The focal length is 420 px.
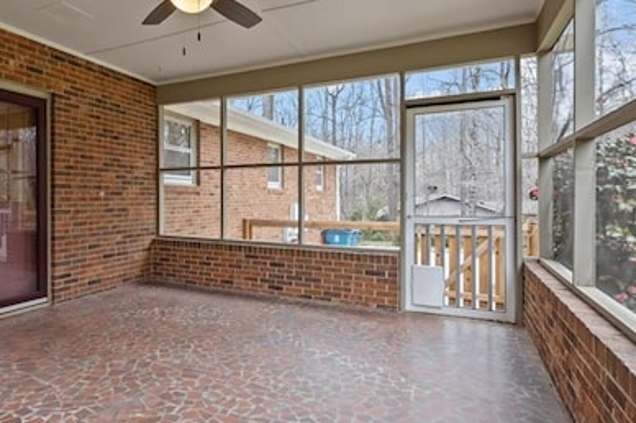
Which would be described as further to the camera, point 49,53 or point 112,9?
point 49,53

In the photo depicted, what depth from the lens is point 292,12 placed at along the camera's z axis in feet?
12.4

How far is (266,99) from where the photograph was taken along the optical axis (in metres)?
5.52

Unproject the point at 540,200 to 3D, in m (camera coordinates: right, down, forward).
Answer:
(1.84, -0.10, 4.11)

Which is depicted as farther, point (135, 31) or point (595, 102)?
point (135, 31)

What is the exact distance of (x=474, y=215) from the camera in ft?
15.2

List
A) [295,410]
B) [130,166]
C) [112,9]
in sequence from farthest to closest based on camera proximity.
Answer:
[130,166] > [112,9] > [295,410]

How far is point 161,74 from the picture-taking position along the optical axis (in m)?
5.42

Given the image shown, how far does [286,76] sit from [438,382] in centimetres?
373

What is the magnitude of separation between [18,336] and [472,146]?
4.58 m

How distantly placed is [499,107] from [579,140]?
1668 mm

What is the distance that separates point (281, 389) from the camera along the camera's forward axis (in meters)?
2.67

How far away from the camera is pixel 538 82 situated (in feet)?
14.1

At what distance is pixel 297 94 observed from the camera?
524 cm

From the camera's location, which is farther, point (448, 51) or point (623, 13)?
point (448, 51)

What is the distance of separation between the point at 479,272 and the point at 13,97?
5074mm

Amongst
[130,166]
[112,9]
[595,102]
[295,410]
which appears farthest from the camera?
[130,166]

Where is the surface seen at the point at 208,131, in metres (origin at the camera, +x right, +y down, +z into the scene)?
(-1.62, -1.16, 5.94)

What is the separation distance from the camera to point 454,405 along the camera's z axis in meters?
2.66

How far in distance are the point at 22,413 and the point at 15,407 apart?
10cm

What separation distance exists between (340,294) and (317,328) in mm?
1003

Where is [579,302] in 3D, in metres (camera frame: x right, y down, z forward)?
(1.43, 0.51, 2.77)

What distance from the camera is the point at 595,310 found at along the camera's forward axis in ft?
8.37
